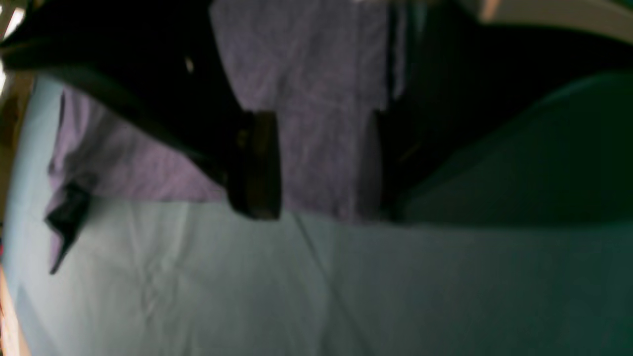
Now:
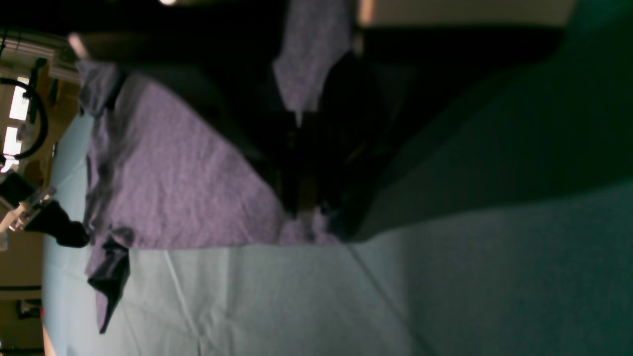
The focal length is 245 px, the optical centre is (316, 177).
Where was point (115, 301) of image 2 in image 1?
[69, 244]
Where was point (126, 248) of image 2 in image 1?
[88, 193]
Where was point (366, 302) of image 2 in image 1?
[299, 258]
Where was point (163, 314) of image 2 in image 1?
[115, 260]
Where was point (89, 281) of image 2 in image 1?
[46, 219]
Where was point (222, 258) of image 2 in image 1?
[181, 211]
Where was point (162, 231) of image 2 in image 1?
[127, 180]
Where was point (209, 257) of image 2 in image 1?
[169, 210]
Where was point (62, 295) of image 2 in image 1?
[20, 234]
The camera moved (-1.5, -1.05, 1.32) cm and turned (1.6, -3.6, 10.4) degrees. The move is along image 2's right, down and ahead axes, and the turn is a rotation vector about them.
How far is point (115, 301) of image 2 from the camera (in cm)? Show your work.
In image 1: (69, 244)
Lens distortion: too large to triangulate
Depth ≈ 35.0 cm
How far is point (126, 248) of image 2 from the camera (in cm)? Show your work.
In image 1: (88, 193)
Lens distortion: too large to triangulate
Depth ≈ 33.7 cm
